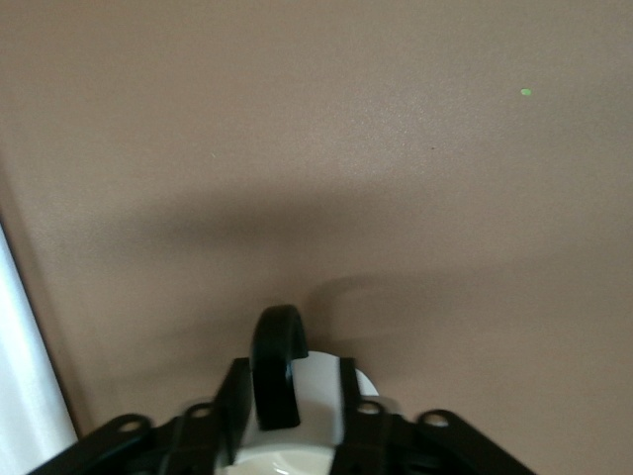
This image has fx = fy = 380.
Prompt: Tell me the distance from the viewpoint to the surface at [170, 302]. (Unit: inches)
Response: 8.4 inches

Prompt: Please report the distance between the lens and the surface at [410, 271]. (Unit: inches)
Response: 8.1 inches

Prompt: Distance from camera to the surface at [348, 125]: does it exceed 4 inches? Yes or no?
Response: yes

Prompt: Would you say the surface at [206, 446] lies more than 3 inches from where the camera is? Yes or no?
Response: yes

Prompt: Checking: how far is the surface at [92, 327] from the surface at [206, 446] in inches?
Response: 6.3 inches

